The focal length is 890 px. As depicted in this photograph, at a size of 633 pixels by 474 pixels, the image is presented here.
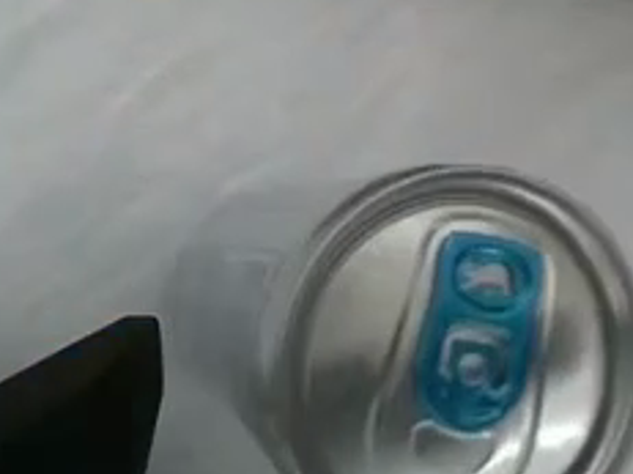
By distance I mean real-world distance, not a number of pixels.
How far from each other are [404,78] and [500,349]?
0.503 feet

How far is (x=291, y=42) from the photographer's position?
0.809 feet

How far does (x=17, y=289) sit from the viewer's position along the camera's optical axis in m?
0.23

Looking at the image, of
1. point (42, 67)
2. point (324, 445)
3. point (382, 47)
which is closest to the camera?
point (324, 445)

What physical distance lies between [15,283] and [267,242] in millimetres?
66

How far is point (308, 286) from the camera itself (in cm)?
11.3

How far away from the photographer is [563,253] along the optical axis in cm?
11.8

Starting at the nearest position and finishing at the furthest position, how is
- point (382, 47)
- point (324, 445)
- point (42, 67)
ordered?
point (324, 445), point (42, 67), point (382, 47)

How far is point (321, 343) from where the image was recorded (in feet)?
0.37

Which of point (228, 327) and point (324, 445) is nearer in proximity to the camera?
point (324, 445)

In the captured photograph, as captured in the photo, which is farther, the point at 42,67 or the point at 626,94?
the point at 626,94

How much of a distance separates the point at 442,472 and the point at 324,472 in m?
0.01

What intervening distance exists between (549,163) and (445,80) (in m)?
0.04

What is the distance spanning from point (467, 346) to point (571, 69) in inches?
7.01

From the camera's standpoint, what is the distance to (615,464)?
121 mm

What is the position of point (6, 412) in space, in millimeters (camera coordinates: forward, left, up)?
(79, 27, -15)

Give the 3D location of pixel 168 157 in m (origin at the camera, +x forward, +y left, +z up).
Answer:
(0.239, 0.039, 0.021)

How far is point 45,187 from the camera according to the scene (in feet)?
0.76

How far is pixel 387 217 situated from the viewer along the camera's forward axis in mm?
115

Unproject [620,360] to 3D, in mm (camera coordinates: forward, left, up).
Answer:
(120, -42, -17)

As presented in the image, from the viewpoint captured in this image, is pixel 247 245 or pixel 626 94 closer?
pixel 247 245

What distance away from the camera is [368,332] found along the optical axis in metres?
0.11

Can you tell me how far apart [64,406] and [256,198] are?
0.17 m
